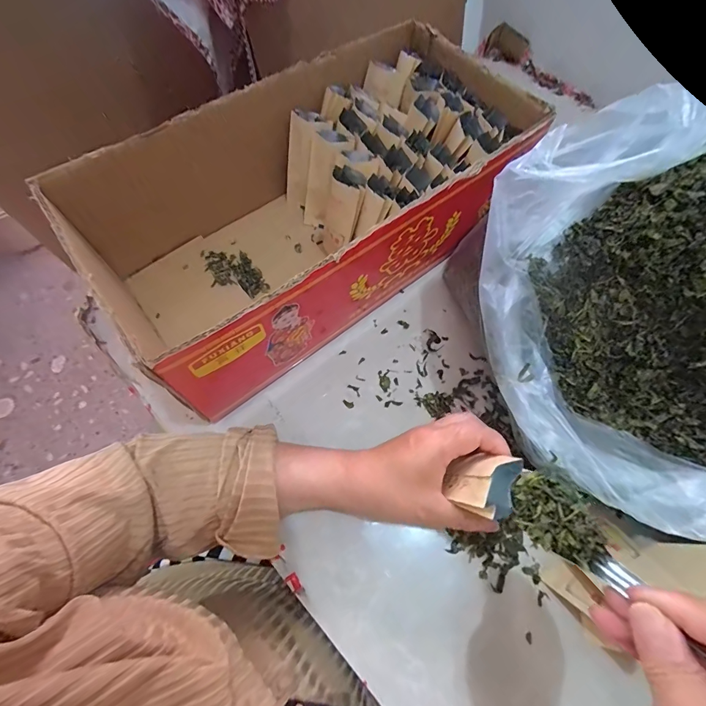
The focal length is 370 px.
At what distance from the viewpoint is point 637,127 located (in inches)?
11.79

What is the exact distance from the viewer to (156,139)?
35.2 cm

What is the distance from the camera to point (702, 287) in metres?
0.27

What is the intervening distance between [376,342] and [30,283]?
1404 mm

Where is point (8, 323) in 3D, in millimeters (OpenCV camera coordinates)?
(-1148, -99, 1238)

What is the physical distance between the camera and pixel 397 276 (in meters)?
0.40

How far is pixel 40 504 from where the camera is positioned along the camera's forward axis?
0.740 feet

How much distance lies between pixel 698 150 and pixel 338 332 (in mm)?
328

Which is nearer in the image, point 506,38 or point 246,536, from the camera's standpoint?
point 246,536

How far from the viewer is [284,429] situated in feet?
1.24

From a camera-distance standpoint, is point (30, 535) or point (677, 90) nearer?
point (30, 535)

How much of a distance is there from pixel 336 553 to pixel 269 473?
112 mm

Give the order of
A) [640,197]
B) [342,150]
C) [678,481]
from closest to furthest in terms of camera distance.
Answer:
[678,481] < [640,197] < [342,150]

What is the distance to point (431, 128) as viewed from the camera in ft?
1.33

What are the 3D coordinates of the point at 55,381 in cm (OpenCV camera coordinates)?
(-86.3, 8.2, 107.7)

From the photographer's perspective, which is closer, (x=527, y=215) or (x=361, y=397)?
(x=527, y=215)

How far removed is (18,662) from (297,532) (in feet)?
0.65

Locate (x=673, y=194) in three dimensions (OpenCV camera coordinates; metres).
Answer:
(0.235, -0.116, 0.273)

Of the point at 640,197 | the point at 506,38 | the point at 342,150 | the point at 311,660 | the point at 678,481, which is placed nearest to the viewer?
the point at 678,481

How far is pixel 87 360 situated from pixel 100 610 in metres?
1.07

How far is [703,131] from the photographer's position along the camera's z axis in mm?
261

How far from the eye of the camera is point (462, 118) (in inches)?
15.76

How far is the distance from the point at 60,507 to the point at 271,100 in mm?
422
